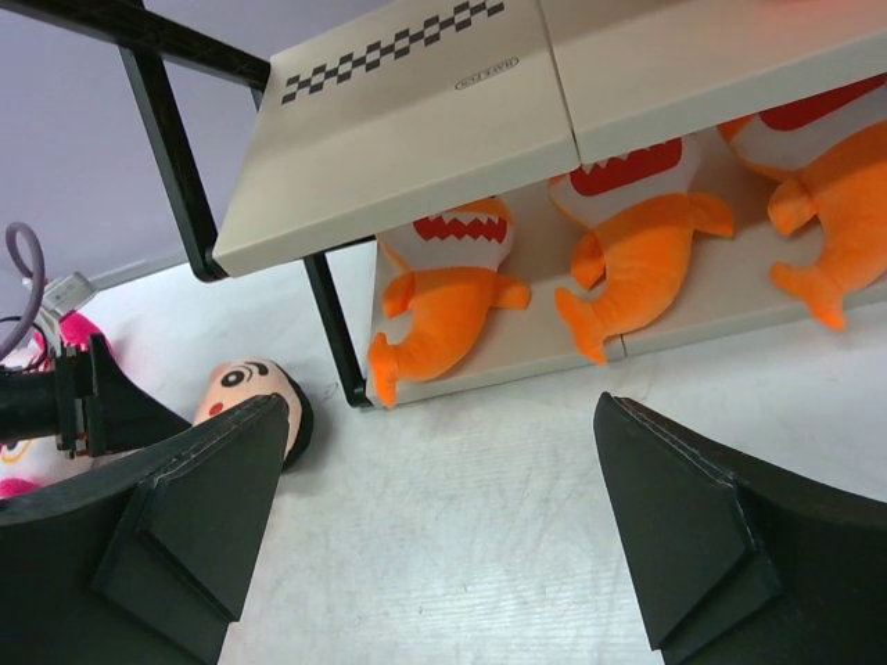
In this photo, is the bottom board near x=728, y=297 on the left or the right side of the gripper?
right
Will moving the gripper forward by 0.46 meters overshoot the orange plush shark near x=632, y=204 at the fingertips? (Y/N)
Y
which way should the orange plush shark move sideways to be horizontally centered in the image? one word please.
left
